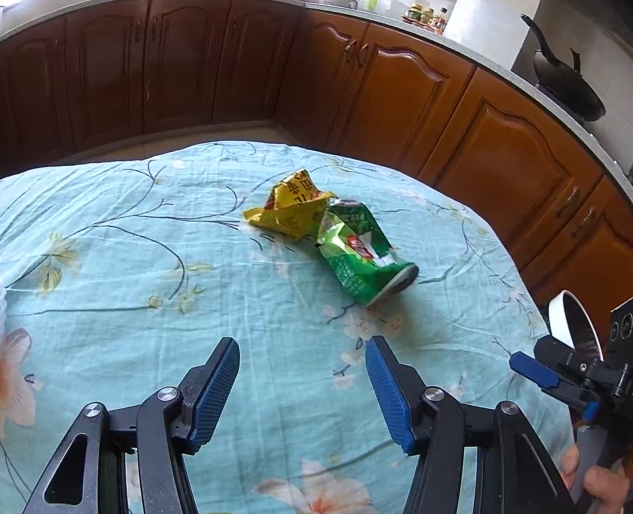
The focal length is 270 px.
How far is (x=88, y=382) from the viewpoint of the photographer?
0.108 meters

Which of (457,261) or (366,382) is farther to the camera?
(457,261)

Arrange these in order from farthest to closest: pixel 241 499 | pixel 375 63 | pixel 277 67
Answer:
pixel 277 67
pixel 375 63
pixel 241 499

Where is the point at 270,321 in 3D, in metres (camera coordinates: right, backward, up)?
(-0.031, -0.181, -0.044)

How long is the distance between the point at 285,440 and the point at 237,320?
0.085 metres

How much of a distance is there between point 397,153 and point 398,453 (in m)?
0.921

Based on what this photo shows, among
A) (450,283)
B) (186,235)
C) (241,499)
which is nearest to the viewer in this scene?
(241,499)

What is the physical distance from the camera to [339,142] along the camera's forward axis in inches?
42.67

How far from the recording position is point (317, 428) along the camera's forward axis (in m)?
0.141

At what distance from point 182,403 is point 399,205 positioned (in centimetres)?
31.8

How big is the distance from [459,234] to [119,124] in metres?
1.328

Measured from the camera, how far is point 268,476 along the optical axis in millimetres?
114

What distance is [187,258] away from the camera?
0.626 feet

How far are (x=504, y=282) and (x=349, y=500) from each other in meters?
0.323

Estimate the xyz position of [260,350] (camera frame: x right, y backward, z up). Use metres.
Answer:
(-0.036, -0.165, -0.060)

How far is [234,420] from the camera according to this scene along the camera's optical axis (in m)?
0.130

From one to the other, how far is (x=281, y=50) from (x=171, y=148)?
2.367 feet

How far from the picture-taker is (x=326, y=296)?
0.682ft

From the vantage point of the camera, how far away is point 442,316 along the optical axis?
0.233 m

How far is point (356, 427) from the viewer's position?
14.8 centimetres

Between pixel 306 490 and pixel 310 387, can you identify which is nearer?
pixel 306 490

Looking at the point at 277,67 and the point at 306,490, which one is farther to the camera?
the point at 277,67

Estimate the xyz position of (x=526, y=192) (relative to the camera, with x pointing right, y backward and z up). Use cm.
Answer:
(57.7, -56.8, 18.5)
